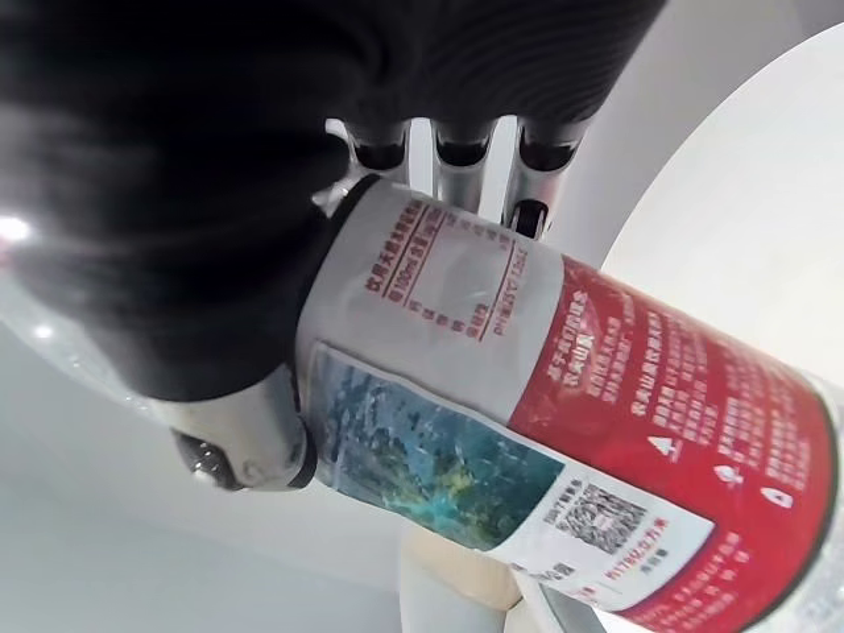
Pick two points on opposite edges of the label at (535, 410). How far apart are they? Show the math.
Real size ≈ 11.2 cm
Edges: (304, 305), (823, 541)
Size in the image = √((823 − 304)² + (541 − 305)²) = 570 px
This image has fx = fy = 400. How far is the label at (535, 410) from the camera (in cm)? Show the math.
Depth = focal length × real size / size in the image = 400 × 11.2 / 570 = 7.9 cm
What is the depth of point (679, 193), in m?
0.43
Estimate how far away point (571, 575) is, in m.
0.09
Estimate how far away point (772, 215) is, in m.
0.29
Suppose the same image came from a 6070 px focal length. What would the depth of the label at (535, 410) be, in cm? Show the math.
Depth = focal length × real size / size in the image = 6070 × 11.2 / 570 = 119.3 cm
